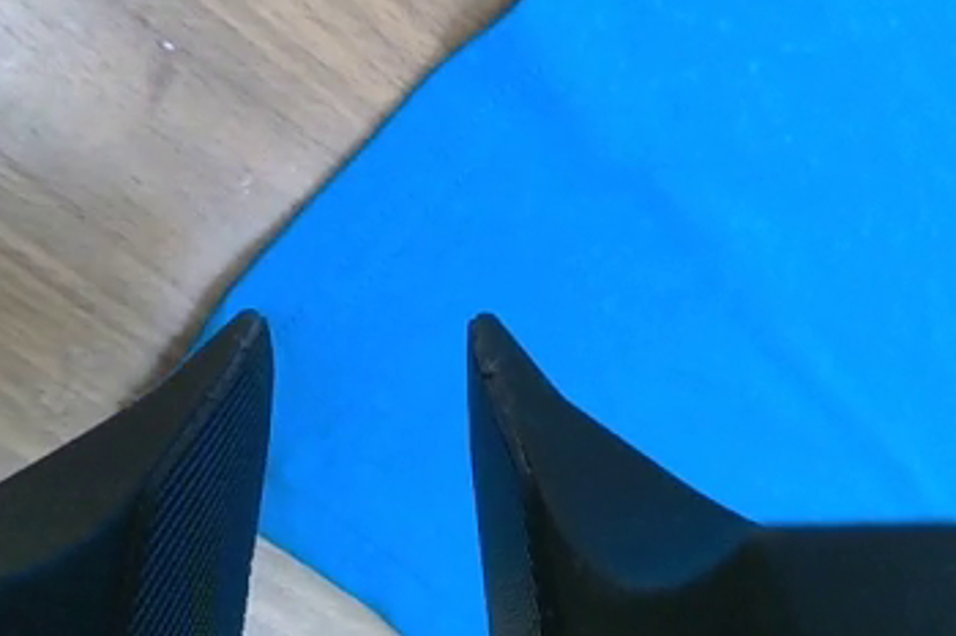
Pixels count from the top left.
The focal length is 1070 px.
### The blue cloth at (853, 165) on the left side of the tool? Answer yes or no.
no

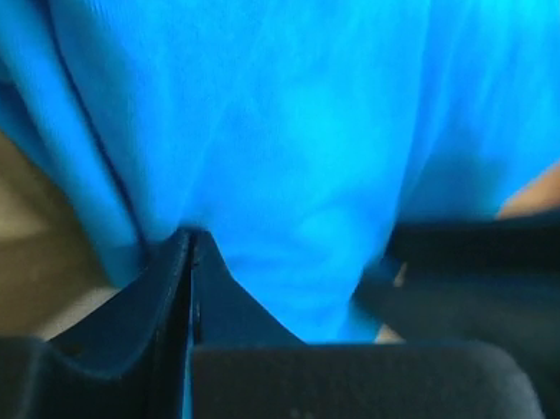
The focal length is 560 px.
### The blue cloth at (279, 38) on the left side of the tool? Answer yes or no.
no

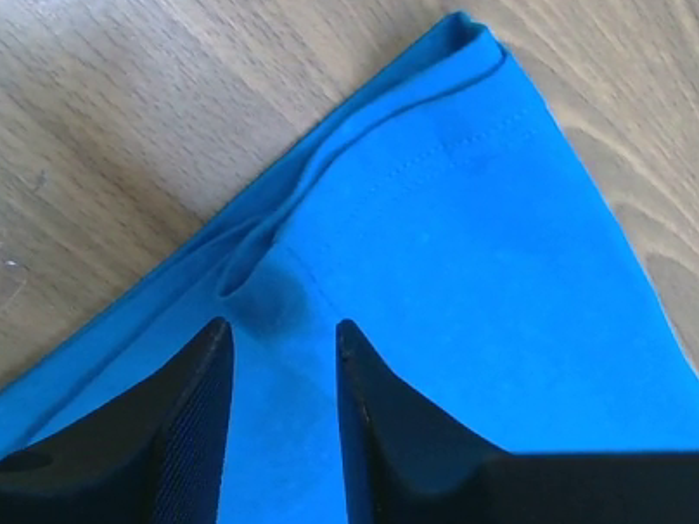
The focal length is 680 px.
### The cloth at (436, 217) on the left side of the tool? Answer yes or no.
no

